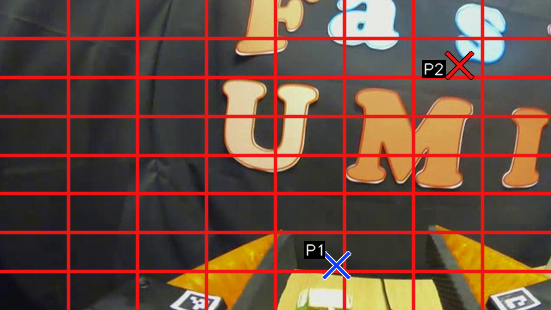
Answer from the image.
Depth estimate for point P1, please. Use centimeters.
Approximately 93.6 centimeters
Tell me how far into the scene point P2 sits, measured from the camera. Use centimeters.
Approximately 72.4 centimeters
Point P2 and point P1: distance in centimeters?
Approximately 92.7 centimeters
